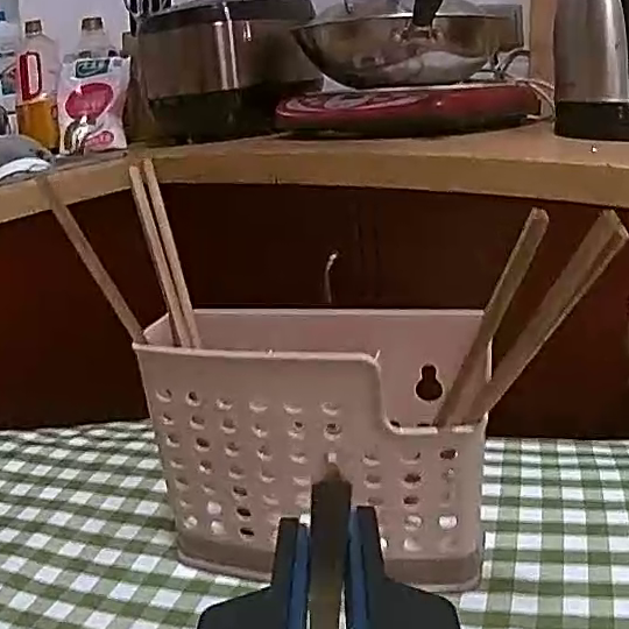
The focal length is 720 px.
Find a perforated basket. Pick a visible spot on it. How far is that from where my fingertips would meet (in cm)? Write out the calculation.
Where the fingertips would meet: at (330, 559), depth ~ 12.9 cm
Perforated basket: at (275, 398), depth ~ 35.3 cm
Forward = object depth - fingertip depth = 35.3 - 12.9 = 22.4 cm
Right of the fingertips ~ -2.5 cm
Down from the fingertips ~ -1.8 cm
Straight-line distance = sqrt(forward**2 + right**2 + down**2) = sqrt(22.4**2 + (-2.5)**2 + (-1.8)**2) = 22.6 cm
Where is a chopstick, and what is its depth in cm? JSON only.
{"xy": [606, 235], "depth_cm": 25.2}
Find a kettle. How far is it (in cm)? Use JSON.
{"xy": [619, 14], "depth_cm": 71.1}
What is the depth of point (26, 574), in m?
0.417
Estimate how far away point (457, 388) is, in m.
0.333
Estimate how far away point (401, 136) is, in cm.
86.6
